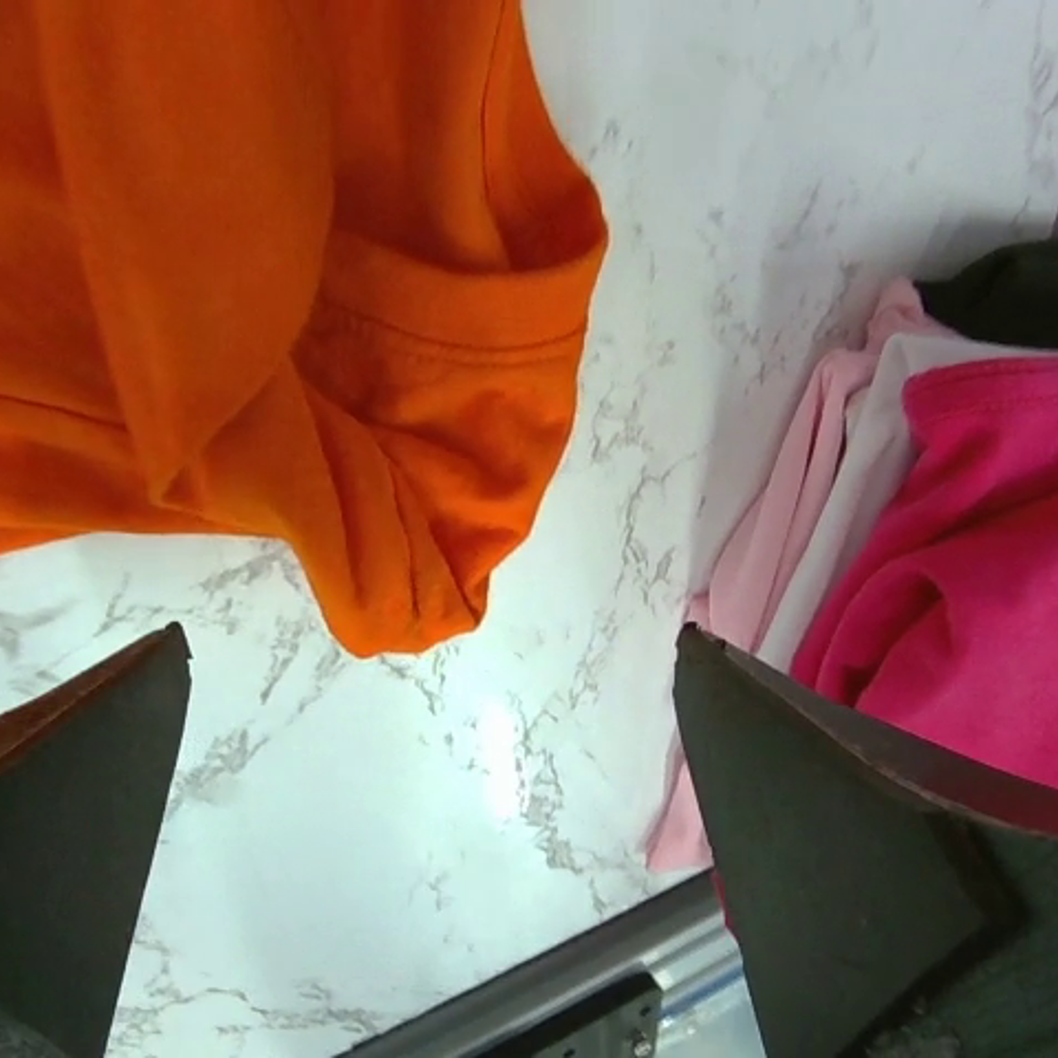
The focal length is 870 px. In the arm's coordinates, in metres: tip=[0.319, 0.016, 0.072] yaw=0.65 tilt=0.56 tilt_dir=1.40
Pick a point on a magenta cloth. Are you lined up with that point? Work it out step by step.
Magenta cloth: at (984, 627)
Where the gripper would land: (365, 570)
Offset right in the picture ≈ 0.131 m
Offset up in the picture ≈ -0.023 m
Picture right, in the arm's axes = (cos(yaw), sin(yaw)) = (cos(0.65), sin(0.65)) = (0.796, 0.605)
Picture up, in the arm's axes = (-sin(yaw), cos(yaw)) = (-0.605, 0.796)
Move = offset right · picture right + offset up · picture up = 0.131 · (0.796, 0.605) + (-0.023) · (-0.605, 0.796) = (0.118, 0.061) m
Target = tip + move = (0.319, 0.016) + (0.118, 0.061) = (0.437, 0.077) m
Distance to move = √(0.118² + 0.061²) = 0.133 m
Lined up (within 0.02 m)? 0.133 ≥ 0.02, so no
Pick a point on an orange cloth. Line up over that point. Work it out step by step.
Orange cloth: at (170, 265)
Where the gripper would land: (365, 570)
Offset right in the picture ≈ -0.029 m
Offset up in the picture ≈ 0.061 m
Picture right, in the arm's axes = (cos(yaw), sin(yaw)) = (cos(0.65), sin(0.65)) = (0.796, 0.605)
Picture up, in the arm's axes = (-sin(yaw), cos(yaw)) = (-0.605, 0.796)
Move = offset right · picture right + offset up · picture up = -0.029 · (0.796, 0.605) + 0.061 · (-0.605, 0.796) = (-0.060, 0.031) m
Target = tip + move = (0.319, 0.016) + (-0.060, 0.031) = (0.259, 0.047) m
Distance to move = √((-0.060)² + 0.031²) = 0.068 m
Already lined up (within 0.02 m)? 0.068 ≥ 0.02, so no
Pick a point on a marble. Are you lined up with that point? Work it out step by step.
Marble: at (391, 827)
Where the gripper would land: (365, 570)
Offset right in the picture ≈ 0.018 m
Offset up in the picture ≈ -0.120 m
Picture right, in the arm's axes = (cos(yaw), sin(yaw)) = (cos(0.65), sin(0.65)) = (0.796, 0.605)
Picture up, in the arm's axes = (-sin(yaw), cos(yaw)) = (-0.605, 0.796)
Move = offset right · picture right + offset up · picture up = 0.018 · (0.796, 0.605) + (-0.120) · (-0.605, 0.796) = (0.087, -0.085) m
Target = tip + move = (0.319, 0.016) + (0.087, -0.085) = (0.406, -0.069) m
Distance to move = √(0.087² + (-0.085)²) = 0.122 m
Lined up (within 0.02 m)? 0.122 ≥ 0.02, so no
